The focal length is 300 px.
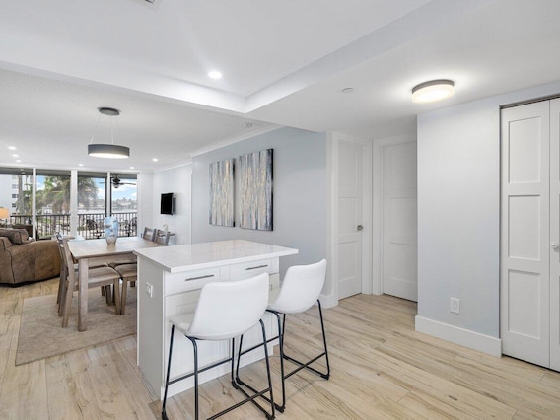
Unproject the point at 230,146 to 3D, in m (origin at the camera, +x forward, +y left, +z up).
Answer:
(5.51, 0.90, 1.16)

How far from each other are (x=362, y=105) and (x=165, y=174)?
7795 mm

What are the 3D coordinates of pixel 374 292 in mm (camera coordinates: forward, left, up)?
(4370, -1382, -1204)

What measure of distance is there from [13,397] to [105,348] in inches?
29.2

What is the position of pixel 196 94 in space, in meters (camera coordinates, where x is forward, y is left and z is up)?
(2.84, 0.78, 1.08)

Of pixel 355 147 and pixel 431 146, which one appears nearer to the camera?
pixel 431 146

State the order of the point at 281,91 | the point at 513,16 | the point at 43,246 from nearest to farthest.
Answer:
the point at 513,16 → the point at 281,91 → the point at 43,246

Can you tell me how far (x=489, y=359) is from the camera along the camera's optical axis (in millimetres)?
2501

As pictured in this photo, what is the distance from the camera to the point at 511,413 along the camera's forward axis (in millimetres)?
1851

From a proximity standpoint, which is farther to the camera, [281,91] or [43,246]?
[43,246]

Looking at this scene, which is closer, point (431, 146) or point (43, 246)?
point (431, 146)

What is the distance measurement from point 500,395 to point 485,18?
7.73ft

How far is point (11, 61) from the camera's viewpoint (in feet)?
6.78

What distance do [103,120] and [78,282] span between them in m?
2.29

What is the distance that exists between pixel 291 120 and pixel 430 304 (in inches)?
95.0

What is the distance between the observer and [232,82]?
2.78m

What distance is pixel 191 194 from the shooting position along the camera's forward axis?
712 centimetres

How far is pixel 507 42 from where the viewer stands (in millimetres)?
1729

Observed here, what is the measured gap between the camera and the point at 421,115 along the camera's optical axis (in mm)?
3023

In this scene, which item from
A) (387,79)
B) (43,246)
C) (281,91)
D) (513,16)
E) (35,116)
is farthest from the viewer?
(43,246)

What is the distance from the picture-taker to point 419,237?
3.08 m

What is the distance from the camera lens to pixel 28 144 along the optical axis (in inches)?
236

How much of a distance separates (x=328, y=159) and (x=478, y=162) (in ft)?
5.41
